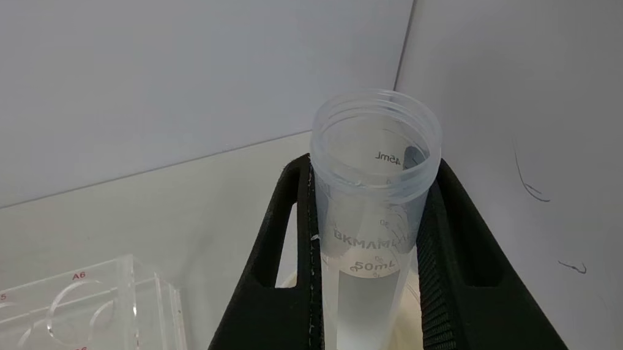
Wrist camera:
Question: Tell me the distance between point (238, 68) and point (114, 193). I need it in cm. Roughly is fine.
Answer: 14 centimeters

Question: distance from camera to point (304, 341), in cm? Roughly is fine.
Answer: 10 centimeters

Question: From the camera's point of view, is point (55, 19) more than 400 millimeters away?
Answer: no

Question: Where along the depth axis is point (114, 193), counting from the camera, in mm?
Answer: 304 millimeters

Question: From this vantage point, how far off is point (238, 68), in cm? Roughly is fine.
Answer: 25 centimeters

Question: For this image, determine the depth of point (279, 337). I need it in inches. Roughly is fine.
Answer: 4 inches

